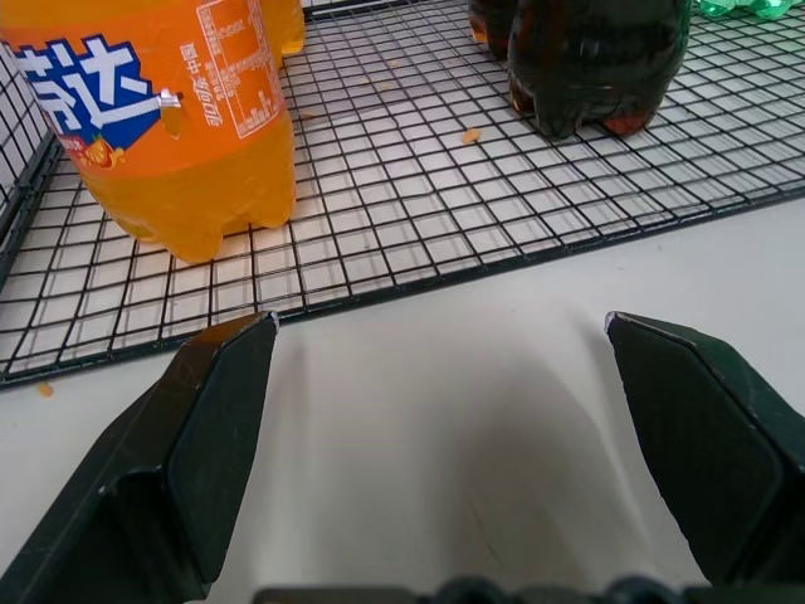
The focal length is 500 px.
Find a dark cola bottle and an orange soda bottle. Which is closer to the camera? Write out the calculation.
Dark cola bottle: pixel (588, 59), depth ≈ 16.7 cm
Orange soda bottle: pixel (157, 93), depth ≈ 12.4 cm
Depths: 12.4 < 16.7
Closer: orange soda bottle
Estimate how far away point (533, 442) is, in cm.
11.4
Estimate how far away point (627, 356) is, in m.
0.097
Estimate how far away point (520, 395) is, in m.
0.123
